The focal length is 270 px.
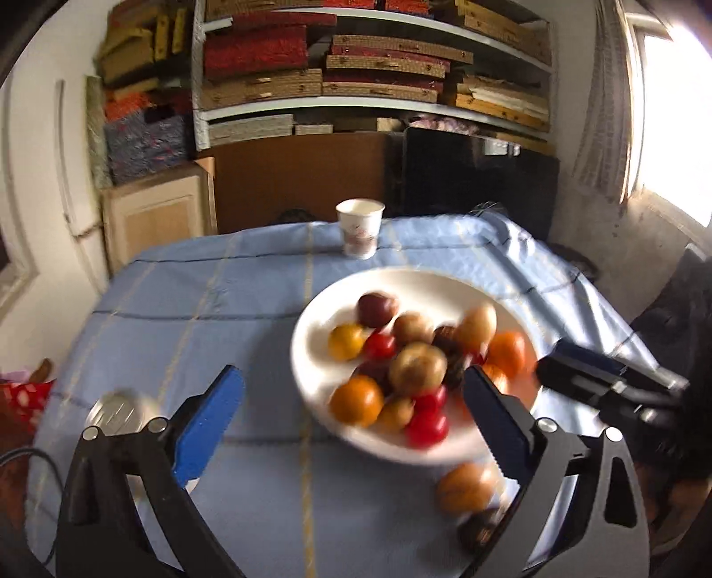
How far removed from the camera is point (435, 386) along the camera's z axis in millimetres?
191

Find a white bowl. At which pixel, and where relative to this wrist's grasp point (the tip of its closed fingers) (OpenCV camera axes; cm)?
[427, 285], offset (10.0, -4.5, 22.1)

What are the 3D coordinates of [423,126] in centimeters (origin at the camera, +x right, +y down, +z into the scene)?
(34.6, -80.7, 111.2)

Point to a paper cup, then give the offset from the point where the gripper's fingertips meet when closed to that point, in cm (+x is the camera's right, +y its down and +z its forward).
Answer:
(359,228), offset (1.2, -13.5, 28.2)

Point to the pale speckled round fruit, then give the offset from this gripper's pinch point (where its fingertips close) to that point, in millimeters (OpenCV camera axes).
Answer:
[477,323], offset (117, -7, 104)

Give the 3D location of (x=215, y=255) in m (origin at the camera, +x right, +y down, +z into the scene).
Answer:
(-0.252, -0.069, 0.457)

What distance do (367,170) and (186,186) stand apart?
82.3 centimetres

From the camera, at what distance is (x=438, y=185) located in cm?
113.0

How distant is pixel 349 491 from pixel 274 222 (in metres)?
1.191

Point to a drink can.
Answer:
[117,407]

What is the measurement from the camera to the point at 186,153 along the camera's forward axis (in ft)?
3.332

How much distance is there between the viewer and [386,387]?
0.680ft

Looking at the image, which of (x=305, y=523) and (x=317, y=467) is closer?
(x=305, y=523)

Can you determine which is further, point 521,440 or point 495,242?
point 495,242

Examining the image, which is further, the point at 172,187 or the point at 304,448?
the point at 172,187

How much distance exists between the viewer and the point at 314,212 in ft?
3.977

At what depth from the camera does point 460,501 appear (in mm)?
136

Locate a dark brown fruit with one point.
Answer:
(479, 529)

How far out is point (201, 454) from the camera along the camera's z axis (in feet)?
0.222

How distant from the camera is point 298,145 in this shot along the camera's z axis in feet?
3.450

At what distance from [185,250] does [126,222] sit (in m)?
0.938

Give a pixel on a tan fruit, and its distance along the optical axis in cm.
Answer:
[465,487], 14.1 cm

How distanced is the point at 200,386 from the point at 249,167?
1090 mm
